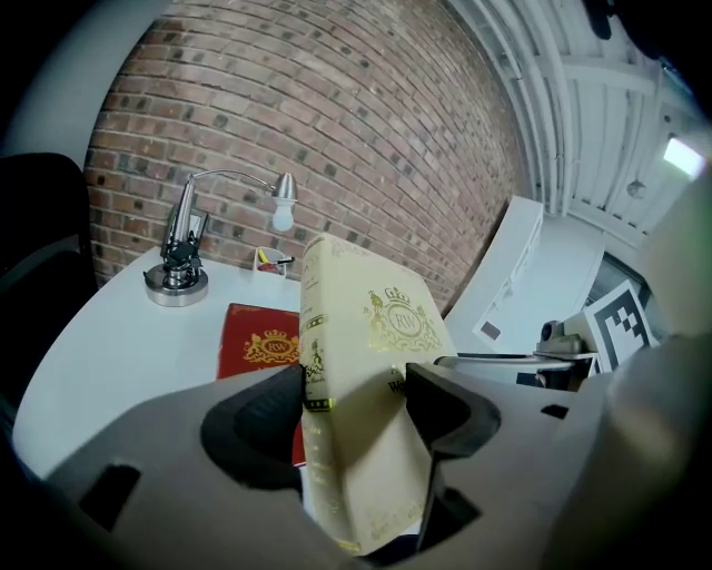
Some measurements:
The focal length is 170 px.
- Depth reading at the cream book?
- 0.082 meters
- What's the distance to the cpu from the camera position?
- Not in this picture
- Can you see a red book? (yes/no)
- Yes
